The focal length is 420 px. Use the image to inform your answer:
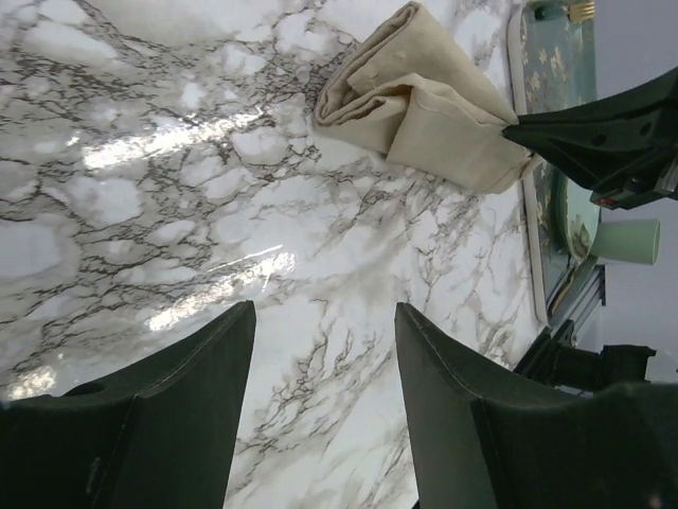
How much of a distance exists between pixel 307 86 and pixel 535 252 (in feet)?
1.419

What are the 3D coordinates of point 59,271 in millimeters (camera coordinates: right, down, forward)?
(-125, 5, 182)

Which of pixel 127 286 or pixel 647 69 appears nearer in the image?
pixel 127 286

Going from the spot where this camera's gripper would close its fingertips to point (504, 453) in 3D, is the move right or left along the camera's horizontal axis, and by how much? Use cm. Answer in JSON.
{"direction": "right", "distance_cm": 2.7}

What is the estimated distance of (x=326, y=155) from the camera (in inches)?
11.43

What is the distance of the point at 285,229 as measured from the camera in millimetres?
270

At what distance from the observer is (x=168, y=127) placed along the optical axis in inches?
8.31

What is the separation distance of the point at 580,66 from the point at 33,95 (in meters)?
0.747

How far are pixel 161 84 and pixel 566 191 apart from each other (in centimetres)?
55.4

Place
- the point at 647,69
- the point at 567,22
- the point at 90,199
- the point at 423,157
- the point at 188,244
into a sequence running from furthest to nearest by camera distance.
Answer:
the point at 647,69 > the point at 567,22 > the point at 423,157 > the point at 188,244 > the point at 90,199

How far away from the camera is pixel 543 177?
22.45 inches

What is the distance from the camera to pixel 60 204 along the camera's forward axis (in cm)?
18.0

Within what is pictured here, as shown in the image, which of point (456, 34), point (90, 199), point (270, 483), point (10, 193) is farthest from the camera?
point (456, 34)

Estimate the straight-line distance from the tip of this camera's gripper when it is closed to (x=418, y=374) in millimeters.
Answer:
51

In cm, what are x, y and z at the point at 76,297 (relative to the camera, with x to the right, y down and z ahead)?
(-12.1, 1.7, 18.8)

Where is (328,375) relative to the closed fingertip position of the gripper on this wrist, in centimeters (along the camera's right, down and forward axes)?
(-0.3, 6.8, 16.0)

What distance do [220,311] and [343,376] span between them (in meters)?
0.124

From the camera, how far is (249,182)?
0.248 metres

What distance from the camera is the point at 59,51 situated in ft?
0.577

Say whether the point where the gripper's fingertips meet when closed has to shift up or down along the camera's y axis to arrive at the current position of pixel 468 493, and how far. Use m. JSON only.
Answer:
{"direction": "down", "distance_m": 0.021}

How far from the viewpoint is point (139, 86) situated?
0.200 m

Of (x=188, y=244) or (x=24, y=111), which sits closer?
(x=24, y=111)

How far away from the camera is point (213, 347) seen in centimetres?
10.1

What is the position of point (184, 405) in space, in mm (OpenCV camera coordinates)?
(-32, 29, 83)

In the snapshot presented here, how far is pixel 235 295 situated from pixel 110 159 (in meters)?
0.098

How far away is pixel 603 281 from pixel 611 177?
70.6 cm

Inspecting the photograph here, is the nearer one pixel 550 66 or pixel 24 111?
pixel 24 111
